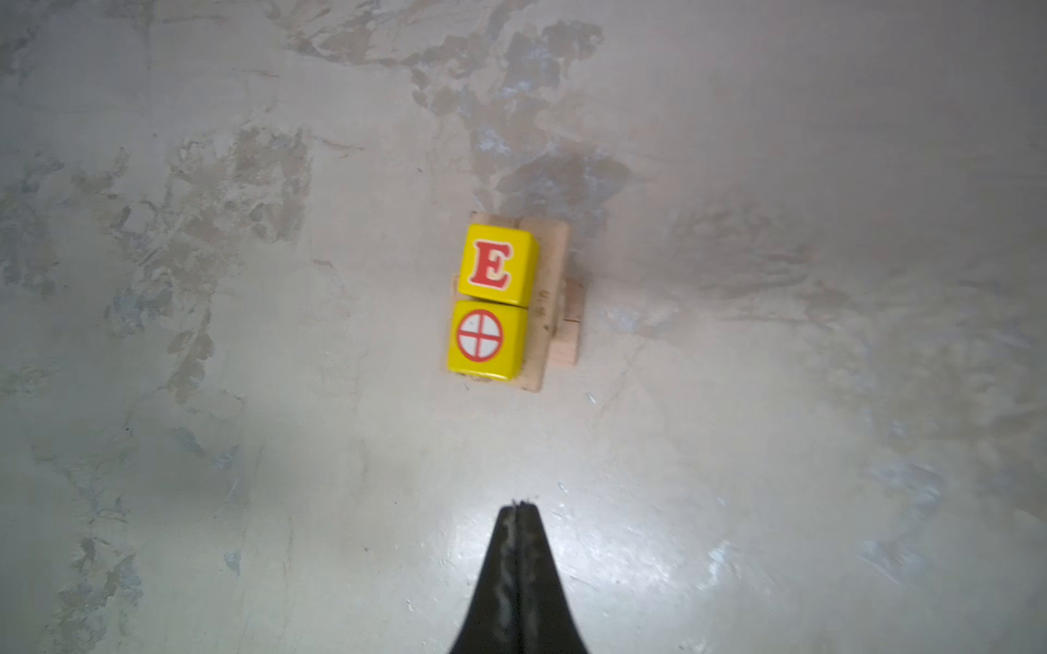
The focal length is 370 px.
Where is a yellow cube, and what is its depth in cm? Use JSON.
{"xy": [499, 257], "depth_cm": 15.4}
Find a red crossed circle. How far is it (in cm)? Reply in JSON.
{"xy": [474, 337], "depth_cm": 15.6}
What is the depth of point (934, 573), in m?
0.18
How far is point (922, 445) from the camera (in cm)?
18.3
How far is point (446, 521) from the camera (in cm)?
23.9
